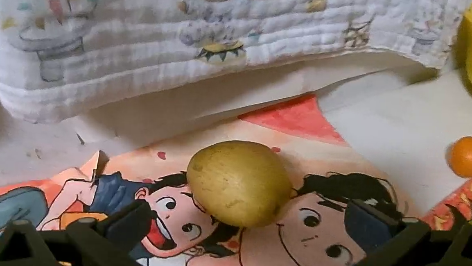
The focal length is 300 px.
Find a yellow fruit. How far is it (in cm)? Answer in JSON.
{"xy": [237, 180], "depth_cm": 17.2}
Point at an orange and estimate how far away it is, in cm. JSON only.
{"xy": [466, 155], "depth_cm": 20.1}
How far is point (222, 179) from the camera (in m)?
0.173
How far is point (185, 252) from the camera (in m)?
0.179
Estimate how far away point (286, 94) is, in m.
0.258
